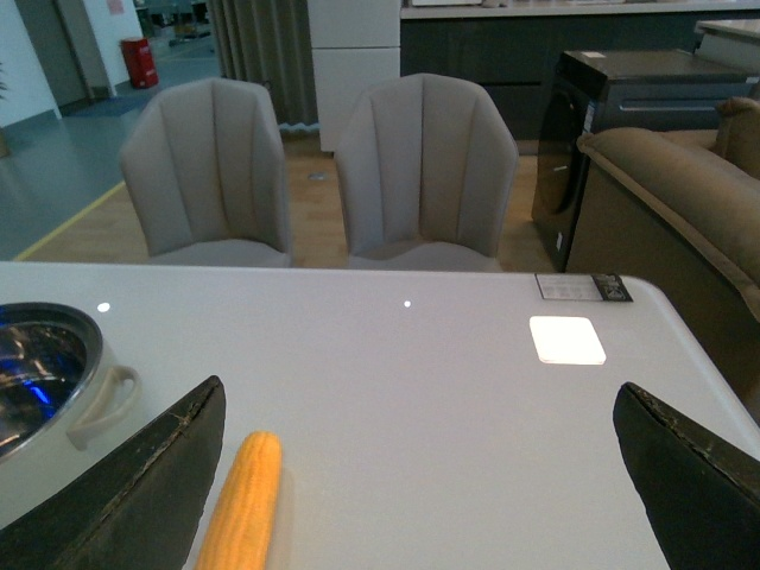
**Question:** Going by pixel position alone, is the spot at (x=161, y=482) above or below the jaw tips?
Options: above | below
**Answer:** below

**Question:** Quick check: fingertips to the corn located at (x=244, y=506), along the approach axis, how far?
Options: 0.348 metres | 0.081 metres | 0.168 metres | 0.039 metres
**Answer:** 0.168 metres

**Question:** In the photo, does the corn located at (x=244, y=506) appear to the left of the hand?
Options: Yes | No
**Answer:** Yes

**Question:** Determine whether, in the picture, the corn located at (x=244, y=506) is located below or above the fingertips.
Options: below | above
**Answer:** below

